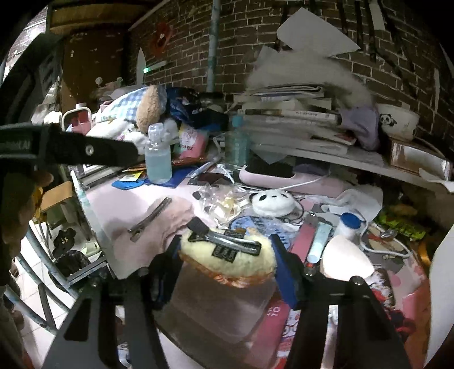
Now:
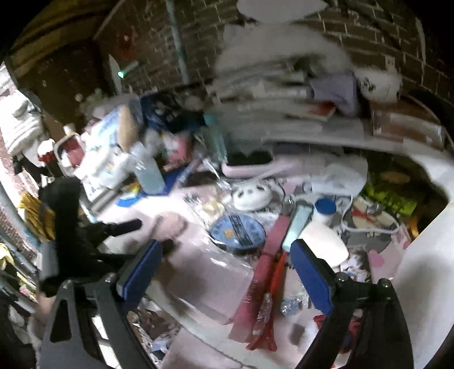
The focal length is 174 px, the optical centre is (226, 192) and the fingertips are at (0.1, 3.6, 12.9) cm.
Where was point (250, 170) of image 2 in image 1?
[271, 180]
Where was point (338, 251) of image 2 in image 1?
[364, 266]
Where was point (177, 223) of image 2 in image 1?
[187, 213]
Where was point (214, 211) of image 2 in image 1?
[231, 209]
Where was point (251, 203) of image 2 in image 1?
[274, 208]
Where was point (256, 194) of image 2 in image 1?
[280, 200]
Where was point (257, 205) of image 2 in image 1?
[280, 211]
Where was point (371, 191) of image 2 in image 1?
[384, 219]
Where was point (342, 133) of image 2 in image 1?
[364, 159]
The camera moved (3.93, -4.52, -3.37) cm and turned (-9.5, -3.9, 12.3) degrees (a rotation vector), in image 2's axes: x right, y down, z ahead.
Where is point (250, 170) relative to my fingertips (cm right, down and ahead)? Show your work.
In image 1: (271, 180)
Lens distortion: small
Corrected for the turn = (271, 180) rotated by (9.5, 3.9, -12.3) degrees = (278, 139)
Disparity in y = 139 - 170 = -31 px
Pixels from centre = 139 - 192 = -53 px
Depth = (focal length × move down - pixels from centre × move ahead) / disparity = (174 × (-4.52) - (-53) × (-3.37)) / (-31) = (-786.48 - 178.61) / (-31) = -965.09 / (-31) = 31.1 cm
Right of the camera = (x - centre x) × depth / focal length = (250 - 226) × 31.1 / 174 = 4.3 cm
Down from the camera = (y - centre y) × depth / focal length = (170 - 192) × 31.1 / 174 = -3.9 cm
Offset = (right, down, depth) - fingertips = (4.3, -3.9, 31.1) - (0.1, 3.6, 12.9) = (4.2, -7.5, 18.2) cm
Between the fingers? no
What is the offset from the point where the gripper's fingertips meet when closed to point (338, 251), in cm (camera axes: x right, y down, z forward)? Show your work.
In image 1: (364, 266)
Lens distortion: too large to triangulate
Estimated depth ≈ 16.2 cm
Right of the camera ≈ 12.8 cm
Down from the camera ≈ 6.8 cm
Offset = (right, down, depth) - fingertips = (12.8, 6.8, 16.2) - (0.1, 3.6, 12.9) = (12.7, 3.2, 3.3) cm
Between the fingers? no
